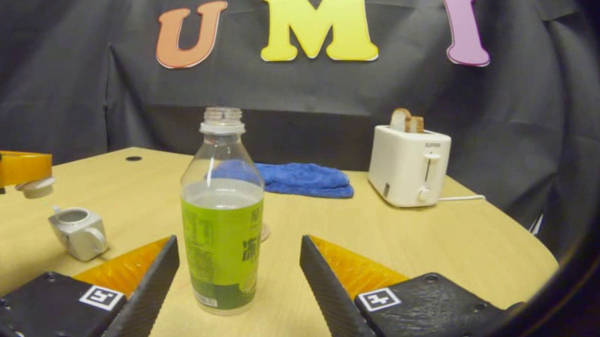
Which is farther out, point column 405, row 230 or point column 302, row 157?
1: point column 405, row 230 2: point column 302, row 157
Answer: 2
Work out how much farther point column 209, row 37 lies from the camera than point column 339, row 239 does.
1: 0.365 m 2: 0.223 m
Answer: 1
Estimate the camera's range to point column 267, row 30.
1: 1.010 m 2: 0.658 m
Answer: 2
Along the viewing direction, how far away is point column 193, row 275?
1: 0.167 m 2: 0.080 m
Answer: 1
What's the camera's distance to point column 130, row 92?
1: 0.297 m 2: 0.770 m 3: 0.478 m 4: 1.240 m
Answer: 2
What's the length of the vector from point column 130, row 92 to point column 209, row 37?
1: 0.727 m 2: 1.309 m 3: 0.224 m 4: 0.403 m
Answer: 4
